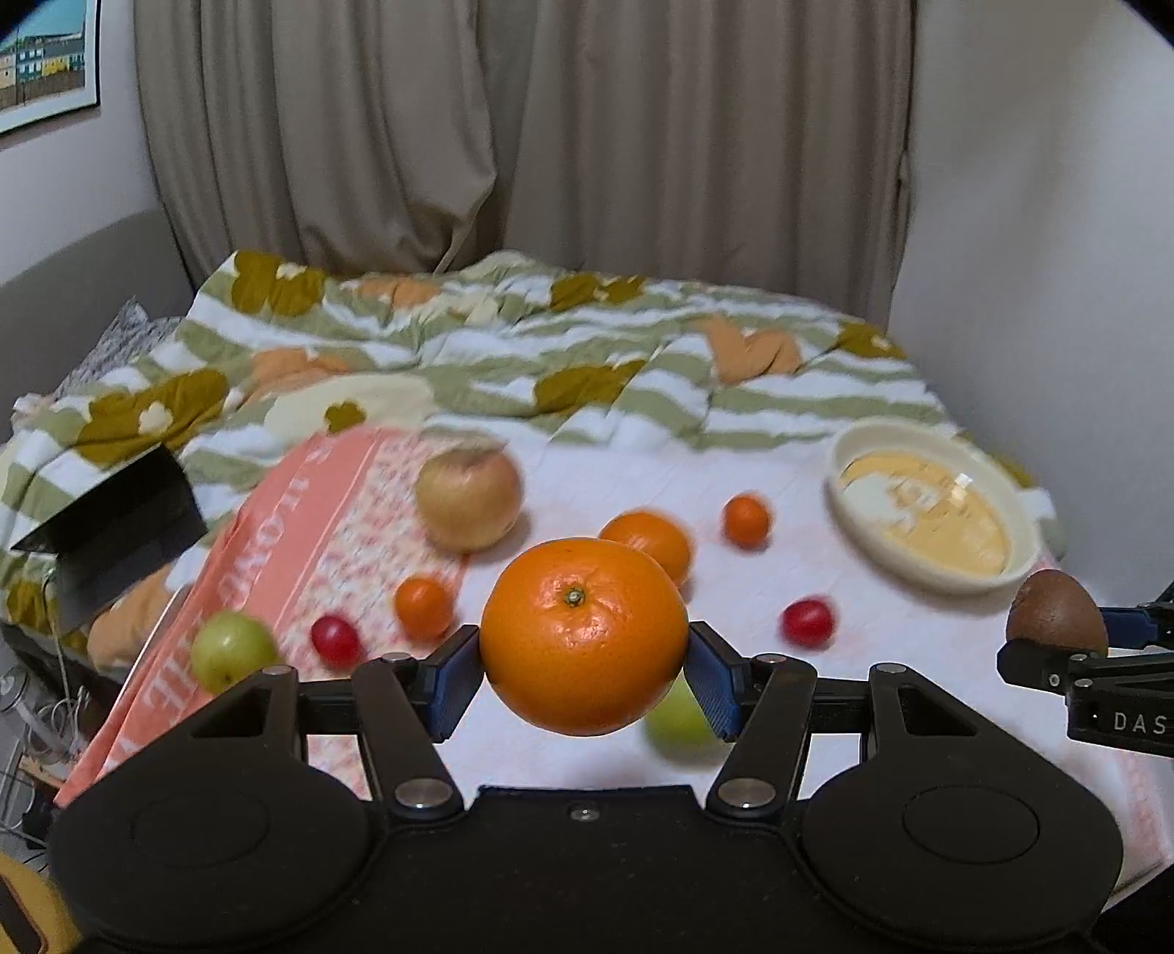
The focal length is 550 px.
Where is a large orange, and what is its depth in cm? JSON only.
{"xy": [585, 624], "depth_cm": 12.8}
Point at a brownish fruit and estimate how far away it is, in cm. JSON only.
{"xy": [1049, 591], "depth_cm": 17.1}
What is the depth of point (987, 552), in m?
0.36
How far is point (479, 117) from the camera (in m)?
1.07
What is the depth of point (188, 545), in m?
0.63
